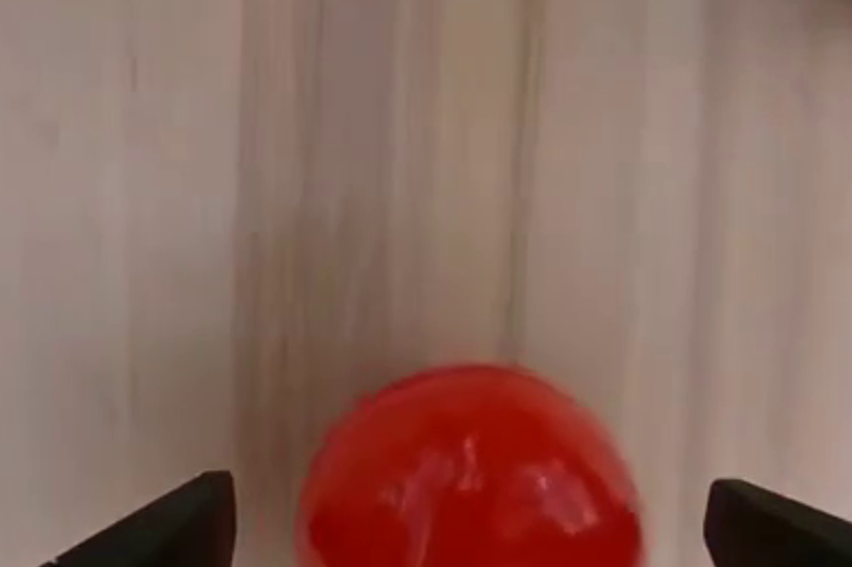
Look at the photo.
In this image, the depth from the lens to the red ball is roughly 10.0 centimeters.
